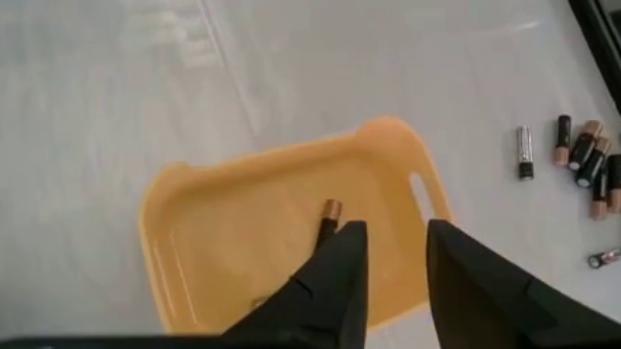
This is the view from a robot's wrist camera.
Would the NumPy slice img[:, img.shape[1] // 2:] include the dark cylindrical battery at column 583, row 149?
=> yes
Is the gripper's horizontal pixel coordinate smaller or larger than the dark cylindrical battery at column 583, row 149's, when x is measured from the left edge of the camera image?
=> smaller
